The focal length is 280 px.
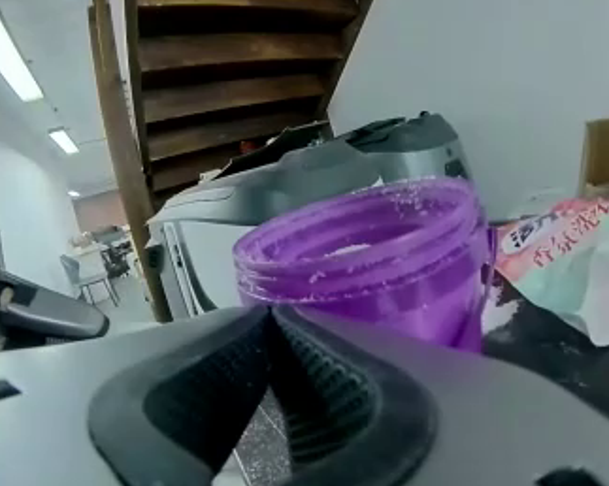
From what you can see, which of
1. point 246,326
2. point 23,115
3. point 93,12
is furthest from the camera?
point 23,115

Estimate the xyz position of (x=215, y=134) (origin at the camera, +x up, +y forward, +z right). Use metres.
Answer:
(0.636, 1.554, -0.533)

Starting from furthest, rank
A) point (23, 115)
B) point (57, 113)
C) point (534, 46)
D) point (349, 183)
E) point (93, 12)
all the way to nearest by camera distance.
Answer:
point (57, 113), point (23, 115), point (93, 12), point (534, 46), point (349, 183)

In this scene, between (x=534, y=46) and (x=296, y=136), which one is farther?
(x=534, y=46)

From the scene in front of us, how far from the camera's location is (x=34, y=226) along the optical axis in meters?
2.514

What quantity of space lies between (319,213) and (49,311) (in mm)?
244

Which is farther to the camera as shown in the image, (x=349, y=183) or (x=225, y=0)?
(x=225, y=0)

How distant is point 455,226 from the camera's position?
13.5 centimetres

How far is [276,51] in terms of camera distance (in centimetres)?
121.6

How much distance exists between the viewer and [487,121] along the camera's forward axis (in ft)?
3.603

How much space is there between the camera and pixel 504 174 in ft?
3.787

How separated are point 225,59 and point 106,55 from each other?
27.29 inches

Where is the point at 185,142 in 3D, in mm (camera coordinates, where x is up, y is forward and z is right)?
(557, 1462, -683)

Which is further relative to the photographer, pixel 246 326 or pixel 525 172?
pixel 525 172

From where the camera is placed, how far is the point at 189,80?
1171 millimetres

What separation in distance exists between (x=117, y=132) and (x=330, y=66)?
1354 mm

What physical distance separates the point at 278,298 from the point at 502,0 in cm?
143.8

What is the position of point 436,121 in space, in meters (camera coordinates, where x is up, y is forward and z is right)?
(0.463, 1.022, 0.543)

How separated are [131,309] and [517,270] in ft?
12.093

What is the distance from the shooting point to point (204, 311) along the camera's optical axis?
25.55 inches

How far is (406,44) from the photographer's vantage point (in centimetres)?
117.7

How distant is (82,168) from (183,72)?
3.532 meters

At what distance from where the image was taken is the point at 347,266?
0.126 meters
